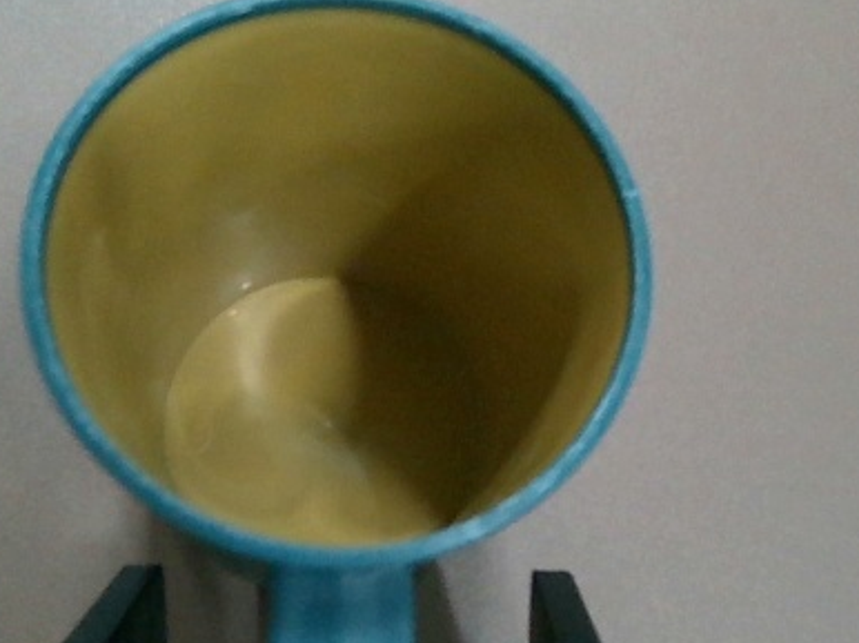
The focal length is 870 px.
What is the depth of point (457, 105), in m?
0.140
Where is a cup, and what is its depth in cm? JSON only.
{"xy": [337, 250], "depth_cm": 19.6}
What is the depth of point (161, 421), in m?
0.186
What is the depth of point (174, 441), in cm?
19.0
